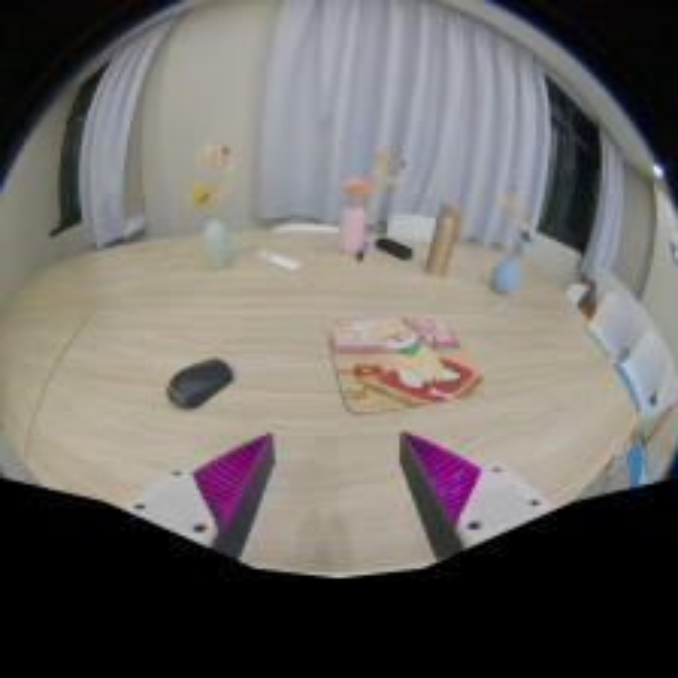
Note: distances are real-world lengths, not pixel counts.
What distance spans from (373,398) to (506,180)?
61.84 inches

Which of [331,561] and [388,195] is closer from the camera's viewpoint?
[331,561]

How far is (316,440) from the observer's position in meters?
0.32

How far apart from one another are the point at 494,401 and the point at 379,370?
8.33 inches

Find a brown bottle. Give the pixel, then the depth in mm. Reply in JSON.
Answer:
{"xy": [443, 240], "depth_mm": 653}

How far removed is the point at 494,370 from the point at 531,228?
4.797ft

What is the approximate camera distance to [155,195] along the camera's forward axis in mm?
994

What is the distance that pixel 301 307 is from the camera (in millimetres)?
534

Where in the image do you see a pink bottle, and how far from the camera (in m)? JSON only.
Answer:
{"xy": [358, 219], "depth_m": 0.685}

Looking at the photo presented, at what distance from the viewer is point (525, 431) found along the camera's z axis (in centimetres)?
34.1

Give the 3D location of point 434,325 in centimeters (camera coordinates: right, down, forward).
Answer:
(19.8, -2.6, 52.9)

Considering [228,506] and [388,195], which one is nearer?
[228,506]

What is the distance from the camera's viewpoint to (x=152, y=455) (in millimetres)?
255

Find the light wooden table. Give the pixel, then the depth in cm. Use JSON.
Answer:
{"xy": [304, 455], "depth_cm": 30.0}

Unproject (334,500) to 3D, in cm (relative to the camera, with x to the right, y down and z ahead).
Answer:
(-0.6, 18.4, 25.9)

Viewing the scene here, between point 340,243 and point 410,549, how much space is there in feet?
2.45

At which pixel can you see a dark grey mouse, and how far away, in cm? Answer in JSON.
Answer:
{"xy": [201, 382], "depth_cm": 33.2}

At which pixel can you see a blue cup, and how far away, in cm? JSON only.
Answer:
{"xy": [510, 267], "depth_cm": 64.7}

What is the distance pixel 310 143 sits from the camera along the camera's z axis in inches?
38.12

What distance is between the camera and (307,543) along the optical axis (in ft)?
0.71

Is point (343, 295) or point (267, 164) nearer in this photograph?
point (343, 295)

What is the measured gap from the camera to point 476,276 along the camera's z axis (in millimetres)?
783
